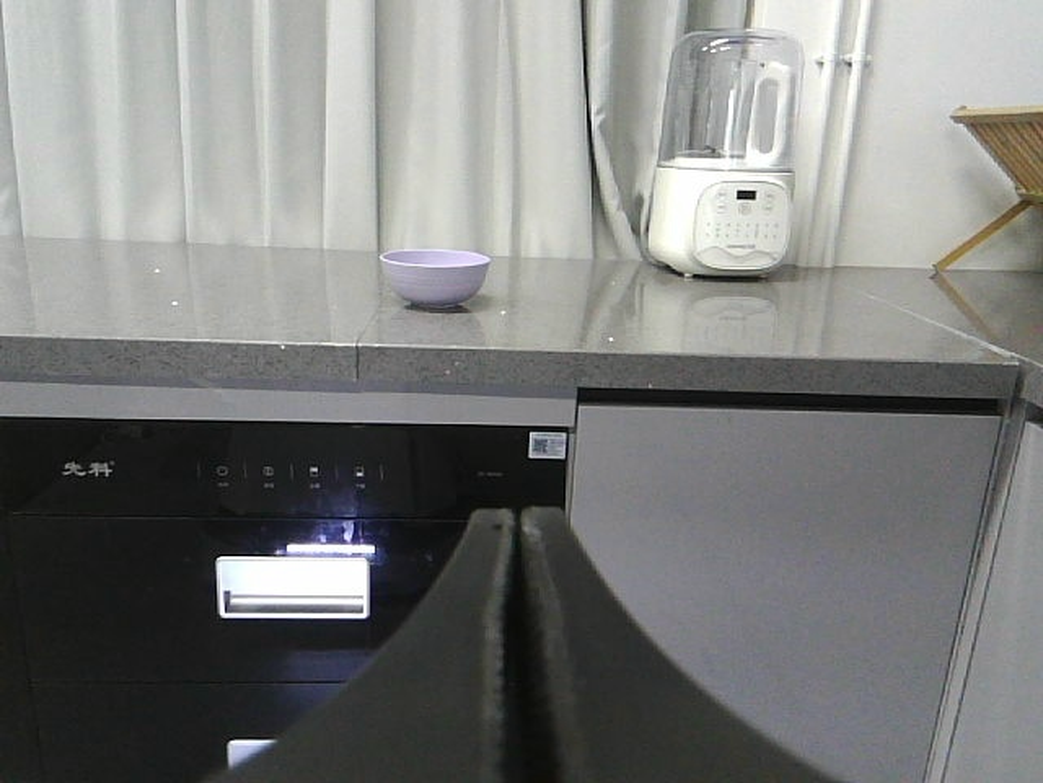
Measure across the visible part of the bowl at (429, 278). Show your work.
True size ~ 11.7 cm
Edge pixels: (385, 278), (484, 278)
Apparent size = 484 - 385 = 99 px
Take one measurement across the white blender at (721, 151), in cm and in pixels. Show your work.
True size ~ 20.9 cm
Edge pixels: (661, 148), (791, 156)
Apparent size = sqrt((791 - 661)**2 + (156 - 148)**2) = 130 px
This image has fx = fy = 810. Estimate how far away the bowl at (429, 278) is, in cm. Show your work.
Depth = focal length * true size / apparent size = 810 * 11.7 / 99 = 95.7 cm
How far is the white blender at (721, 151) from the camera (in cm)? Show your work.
Depth = focal length * true size / apparent size = 810 * 20.9 / 130 = 130.2 cm
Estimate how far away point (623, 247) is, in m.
1.44
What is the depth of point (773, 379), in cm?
83.7
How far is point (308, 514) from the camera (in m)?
0.88
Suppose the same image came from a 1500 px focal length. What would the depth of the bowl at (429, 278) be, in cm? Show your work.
Depth = focal length * true size / apparent size = 1500 * 11.7 / 99 = 177.3 cm
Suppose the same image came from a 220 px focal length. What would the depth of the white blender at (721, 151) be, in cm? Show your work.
Depth = focal length * true size / apparent size = 220 * 20.9 / 130 = 35.4 cm
